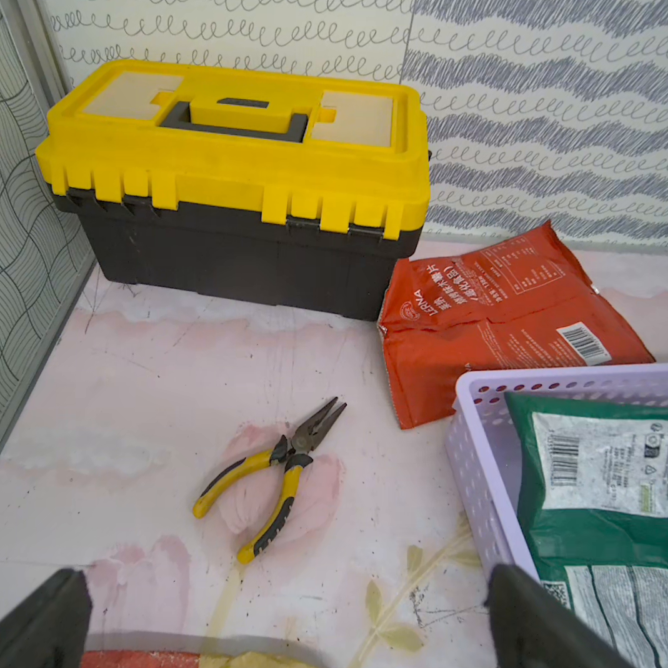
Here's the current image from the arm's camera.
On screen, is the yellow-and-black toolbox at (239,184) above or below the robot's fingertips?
above

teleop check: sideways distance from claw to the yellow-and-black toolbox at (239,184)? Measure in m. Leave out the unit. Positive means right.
-0.04

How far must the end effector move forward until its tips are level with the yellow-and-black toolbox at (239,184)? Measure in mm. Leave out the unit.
318

